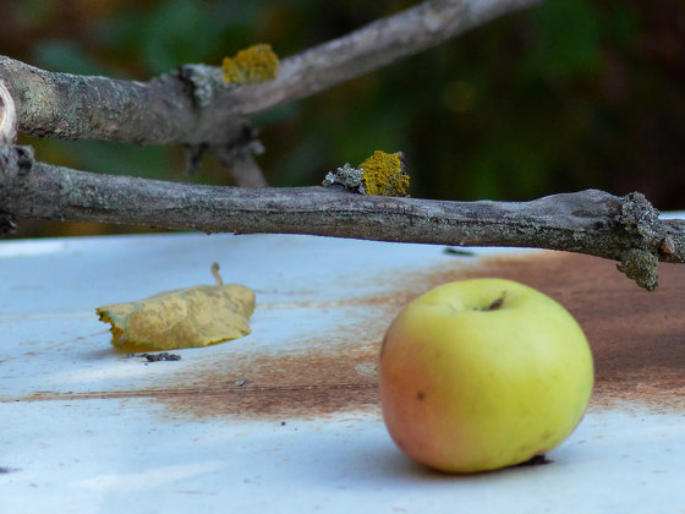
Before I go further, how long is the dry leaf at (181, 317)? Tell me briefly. 5.6 cm end to end.
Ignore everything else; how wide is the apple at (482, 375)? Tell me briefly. Maybe 6.7 cm.
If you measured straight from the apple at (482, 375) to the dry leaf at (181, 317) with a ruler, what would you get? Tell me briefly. ~20.2 cm
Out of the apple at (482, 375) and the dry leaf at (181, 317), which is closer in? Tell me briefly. The apple is in front.
